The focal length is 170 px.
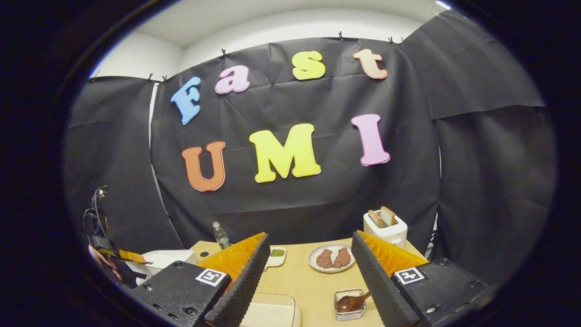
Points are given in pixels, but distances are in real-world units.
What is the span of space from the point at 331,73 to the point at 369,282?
1.08 m

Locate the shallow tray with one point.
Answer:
(271, 315)

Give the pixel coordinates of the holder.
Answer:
(349, 315)

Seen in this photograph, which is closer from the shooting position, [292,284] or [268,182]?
[292,284]

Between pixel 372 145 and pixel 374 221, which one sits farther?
pixel 372 145

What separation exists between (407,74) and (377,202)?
3.287 feet

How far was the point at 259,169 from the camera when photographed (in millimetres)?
901

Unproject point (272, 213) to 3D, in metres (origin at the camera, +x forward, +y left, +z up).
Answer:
(0.873, 0.100, -0.311)

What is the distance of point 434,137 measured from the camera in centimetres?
73.2

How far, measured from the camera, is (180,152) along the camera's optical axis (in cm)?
90.7

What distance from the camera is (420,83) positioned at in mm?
734

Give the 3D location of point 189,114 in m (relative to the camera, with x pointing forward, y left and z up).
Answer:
(0.886, 0.656, 0.363)

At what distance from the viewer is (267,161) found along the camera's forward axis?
899 millimetres

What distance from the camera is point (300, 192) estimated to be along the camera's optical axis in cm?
86.7

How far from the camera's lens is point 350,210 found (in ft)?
2.71

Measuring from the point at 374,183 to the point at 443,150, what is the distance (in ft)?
1.68

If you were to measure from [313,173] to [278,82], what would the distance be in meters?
0.65

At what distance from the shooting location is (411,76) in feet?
2.47
